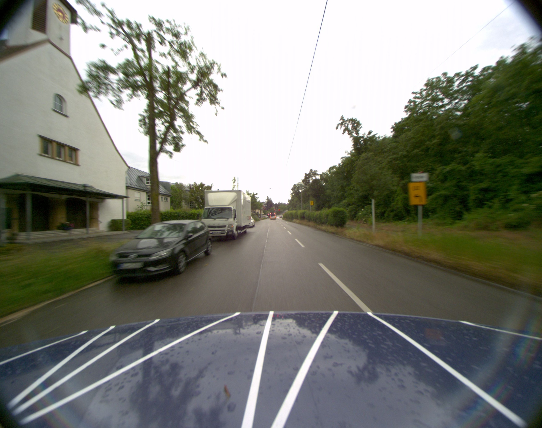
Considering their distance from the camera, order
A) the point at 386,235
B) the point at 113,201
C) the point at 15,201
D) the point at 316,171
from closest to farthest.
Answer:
the point at 386,235
the point at 15,201
the point at 113,201
the point at 316,171

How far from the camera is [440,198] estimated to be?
1305cm

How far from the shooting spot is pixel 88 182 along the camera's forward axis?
15.2 metres

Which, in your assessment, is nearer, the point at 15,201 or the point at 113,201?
the point at 15,201

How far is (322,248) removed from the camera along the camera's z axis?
8.86 metres

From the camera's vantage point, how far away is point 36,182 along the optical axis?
1145 cm

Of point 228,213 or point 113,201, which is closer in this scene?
point 228,213

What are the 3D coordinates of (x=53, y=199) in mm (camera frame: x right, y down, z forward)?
(-14729, -1143, 12810)

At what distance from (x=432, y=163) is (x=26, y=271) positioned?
23.9 metres

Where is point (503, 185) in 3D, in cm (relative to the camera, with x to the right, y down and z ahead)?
(1381, -182, 1138)

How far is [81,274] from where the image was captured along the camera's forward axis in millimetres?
4737

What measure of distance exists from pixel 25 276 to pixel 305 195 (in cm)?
7736

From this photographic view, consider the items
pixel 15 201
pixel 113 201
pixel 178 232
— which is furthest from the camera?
pixel 113 201

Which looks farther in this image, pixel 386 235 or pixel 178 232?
pixel 386 235

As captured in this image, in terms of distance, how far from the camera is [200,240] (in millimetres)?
6765

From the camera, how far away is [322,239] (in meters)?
12.4

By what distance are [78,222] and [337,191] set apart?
3615 centimetres

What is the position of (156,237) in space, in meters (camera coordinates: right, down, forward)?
(-3.95, 0.74, 6.52)

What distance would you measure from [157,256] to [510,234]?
580 inches

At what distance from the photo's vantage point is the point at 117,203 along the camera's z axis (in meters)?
18.1

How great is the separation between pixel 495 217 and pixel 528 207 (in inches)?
76.9

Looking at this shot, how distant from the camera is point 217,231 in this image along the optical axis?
1134cm

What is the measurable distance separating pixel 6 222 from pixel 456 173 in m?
23.8
